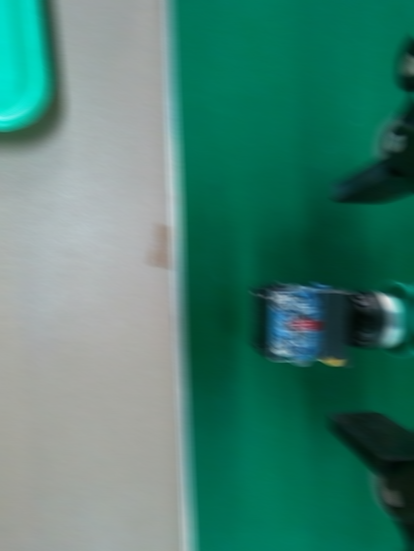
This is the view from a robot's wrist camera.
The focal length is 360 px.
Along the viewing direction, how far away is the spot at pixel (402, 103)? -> Around 0.194 meters
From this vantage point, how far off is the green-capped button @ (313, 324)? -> Around 0.142 meters
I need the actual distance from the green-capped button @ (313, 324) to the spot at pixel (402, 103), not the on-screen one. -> Around 0.140 meters
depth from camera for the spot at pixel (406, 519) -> Around 0.099 meters
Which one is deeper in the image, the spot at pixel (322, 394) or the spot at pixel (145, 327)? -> The spot at pixel (145, 327)
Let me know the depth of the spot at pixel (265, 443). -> Around 0.186 meters
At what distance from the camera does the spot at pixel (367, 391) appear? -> Around 0.196 meters
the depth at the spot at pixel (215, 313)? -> Around 0.180 meters
